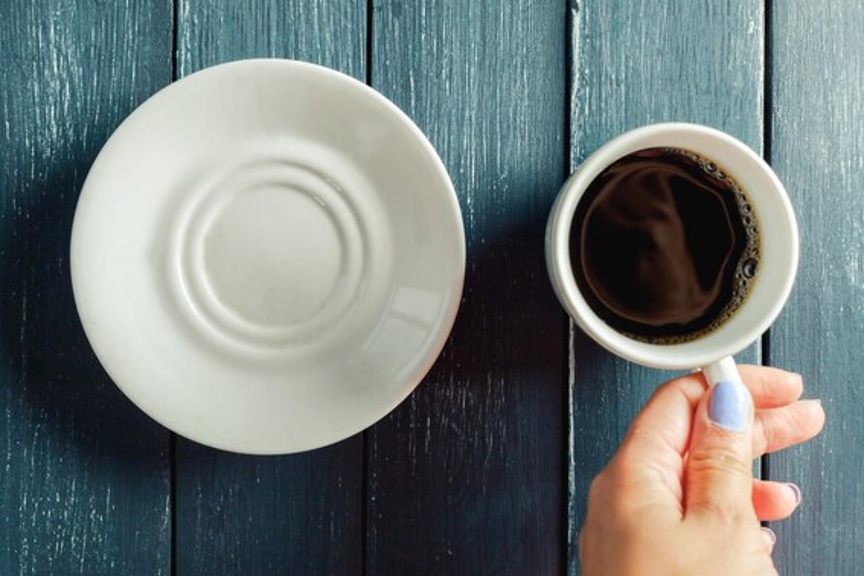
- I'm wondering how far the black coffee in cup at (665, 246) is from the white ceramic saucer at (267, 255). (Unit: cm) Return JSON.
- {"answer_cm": 14.2}
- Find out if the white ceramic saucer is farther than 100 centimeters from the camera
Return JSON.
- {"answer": false}
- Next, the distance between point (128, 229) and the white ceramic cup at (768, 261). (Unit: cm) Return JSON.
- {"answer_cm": 22.5}
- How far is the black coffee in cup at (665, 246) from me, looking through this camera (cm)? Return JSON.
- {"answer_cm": 48.6}
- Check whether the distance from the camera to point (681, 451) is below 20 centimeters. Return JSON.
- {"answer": false}
